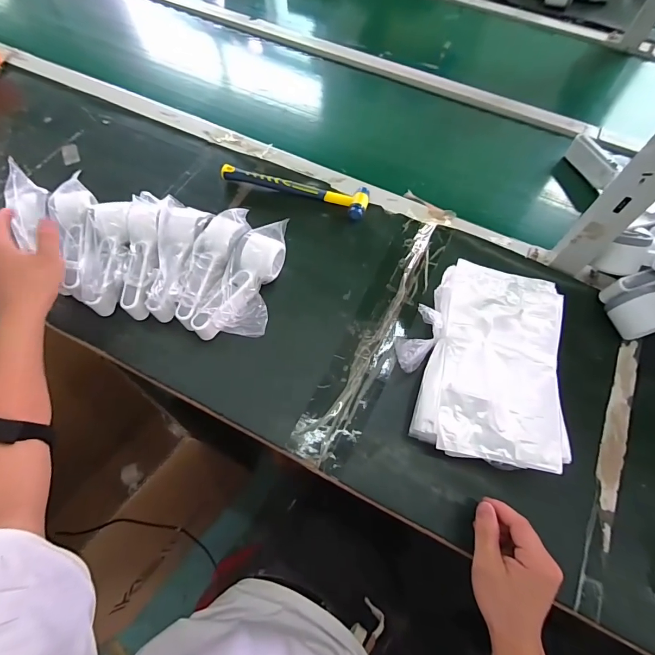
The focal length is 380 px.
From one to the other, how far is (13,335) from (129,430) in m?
0.79

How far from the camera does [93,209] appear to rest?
0.53 m

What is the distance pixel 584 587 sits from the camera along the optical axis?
0.40 meters

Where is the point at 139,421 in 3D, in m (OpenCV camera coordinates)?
(-0.549, 0.275, 1.096)

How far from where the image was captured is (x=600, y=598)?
1.285 ft

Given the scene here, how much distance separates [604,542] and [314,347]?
0.40m

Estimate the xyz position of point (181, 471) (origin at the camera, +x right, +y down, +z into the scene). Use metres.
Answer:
(-0.248, 0.244, 0.636)

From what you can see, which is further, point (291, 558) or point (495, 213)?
point (495, 213)

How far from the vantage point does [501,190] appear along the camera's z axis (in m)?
0.62

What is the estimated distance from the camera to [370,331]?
1.698 feet

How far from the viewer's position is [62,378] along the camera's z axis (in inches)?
36.85

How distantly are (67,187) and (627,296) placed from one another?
31.26 inches

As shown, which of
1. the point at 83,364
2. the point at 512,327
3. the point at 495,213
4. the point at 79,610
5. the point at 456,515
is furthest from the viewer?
the point at 83,364

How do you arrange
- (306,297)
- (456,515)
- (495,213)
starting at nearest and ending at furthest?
(456,515) < (306,297) < (495,213)

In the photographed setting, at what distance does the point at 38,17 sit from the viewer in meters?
1.42

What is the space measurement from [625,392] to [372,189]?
0.47 meters

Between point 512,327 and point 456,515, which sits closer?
point 456,515

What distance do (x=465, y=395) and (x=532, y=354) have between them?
0.334ft

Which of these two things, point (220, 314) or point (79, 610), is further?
point (220, 314)

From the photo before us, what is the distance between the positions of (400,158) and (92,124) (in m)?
0.57

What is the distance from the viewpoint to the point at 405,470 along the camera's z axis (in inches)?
17.31

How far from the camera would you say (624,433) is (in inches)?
18.33

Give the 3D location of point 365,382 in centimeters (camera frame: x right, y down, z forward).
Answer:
(5.0, 7.1, 48.6)
